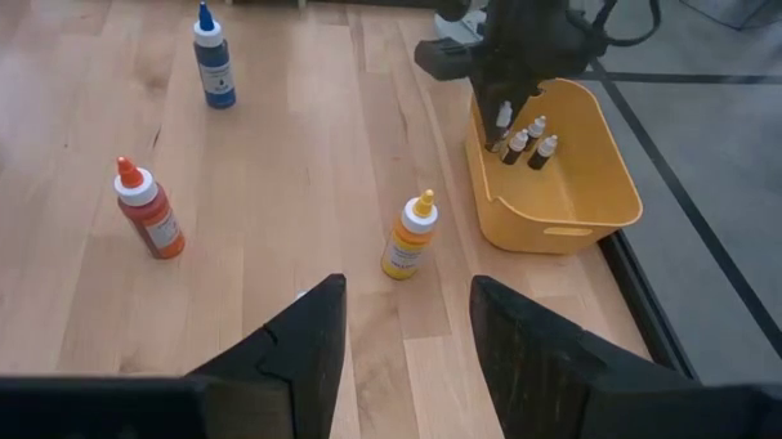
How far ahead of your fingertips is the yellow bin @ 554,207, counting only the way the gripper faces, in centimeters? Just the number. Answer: 36.1
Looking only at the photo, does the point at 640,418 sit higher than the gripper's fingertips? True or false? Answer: false
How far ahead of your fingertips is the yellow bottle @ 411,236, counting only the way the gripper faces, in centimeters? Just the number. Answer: 22.4
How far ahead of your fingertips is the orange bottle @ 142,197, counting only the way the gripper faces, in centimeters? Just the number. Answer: 20.7
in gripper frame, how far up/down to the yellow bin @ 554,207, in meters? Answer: down 0.090
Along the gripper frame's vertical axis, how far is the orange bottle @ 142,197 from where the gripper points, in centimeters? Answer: down 3.3
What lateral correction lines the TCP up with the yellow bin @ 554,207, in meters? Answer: right 0.202
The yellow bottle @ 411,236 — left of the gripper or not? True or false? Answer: false
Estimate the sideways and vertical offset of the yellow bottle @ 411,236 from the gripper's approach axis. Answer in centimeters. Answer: right 2.4, down 7.1
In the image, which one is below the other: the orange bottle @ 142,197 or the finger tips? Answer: the finger tips
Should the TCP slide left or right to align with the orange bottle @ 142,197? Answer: left
